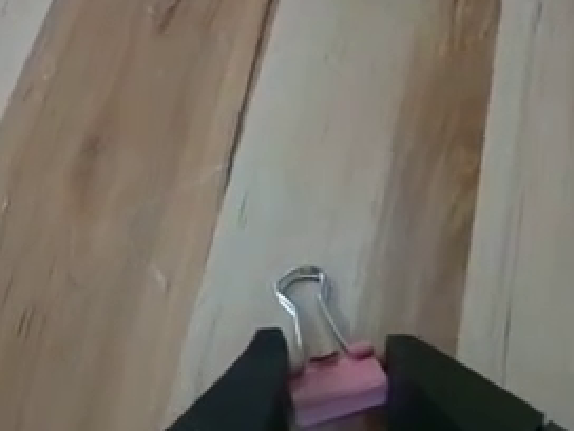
How far is the tabletop at (30, 182) to the surface at (28, 165) in cm? Reply in plain English.

Around 0.3 centimetres.

Give me the direct distance from the surface at (167, 303) to the pink binder clip at (336, 383). Report lengths in cm. Reply in plain English.

Roughly 3.1 centimetres.

Find the depth of the surface at (167, 303). Report lengths in cm. Reply in plain English.

Roughly 11.3 centimetres from the viewpoint.

How far back from the lens is the surface at (258, 343) in cm? Reply in plain English.

Depth: 9.9 centimetres.

Less than 30 centimetres from the camera: is that where the tabletop at (30, 182) is?

yes

If you measured straight from the surface at (243, 106) to the surface at (152, 24) with a ruler, what would you get in cm? Reply in plain English.

Roughly 2.5 centimetres in a straight line.

What's the distance to the surface at (252, 146) from the camera position in cm? Reply in plain English.

That's 12.5 centimetres.

